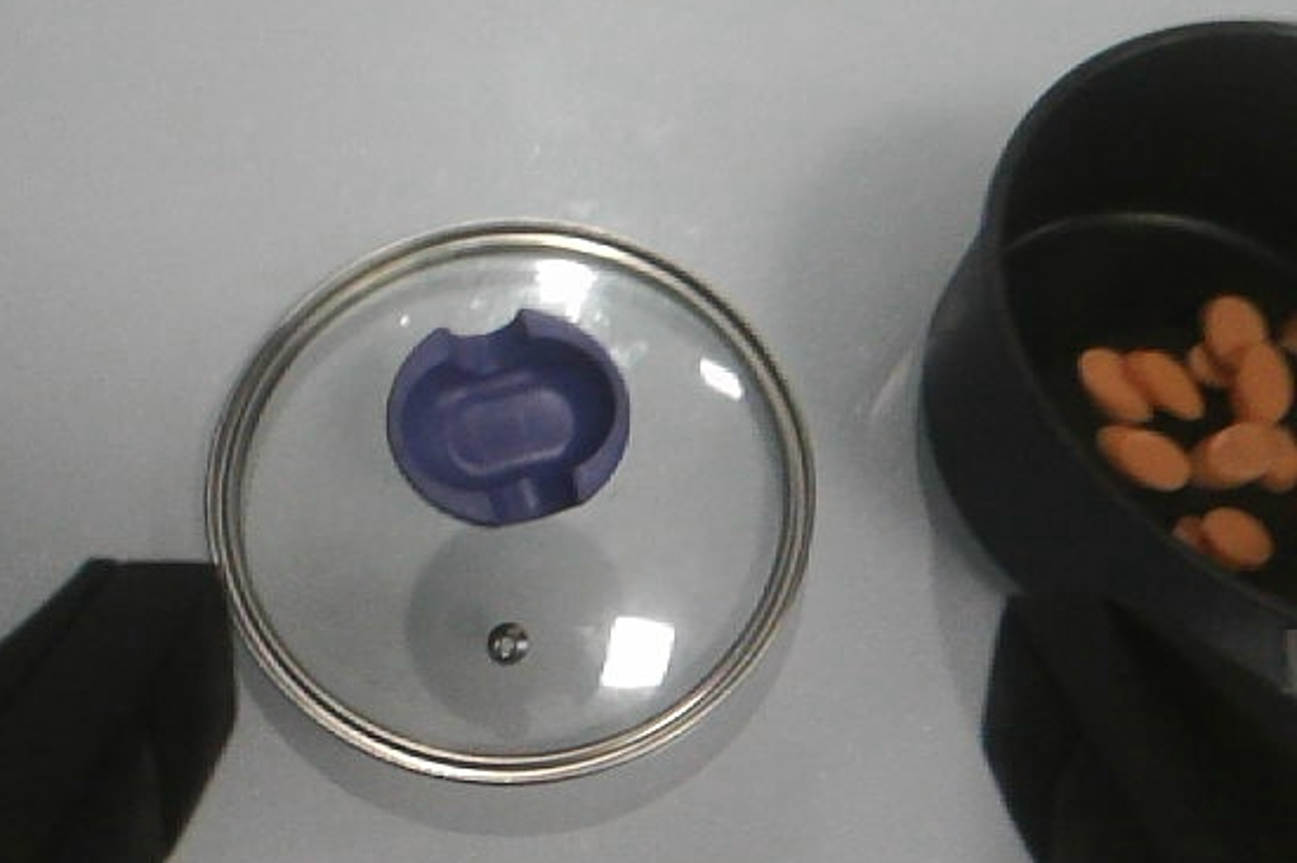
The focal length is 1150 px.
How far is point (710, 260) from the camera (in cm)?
37.8
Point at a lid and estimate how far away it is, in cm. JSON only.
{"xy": [510, 501], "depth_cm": 28.3}
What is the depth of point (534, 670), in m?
0.321
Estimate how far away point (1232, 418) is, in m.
0.354
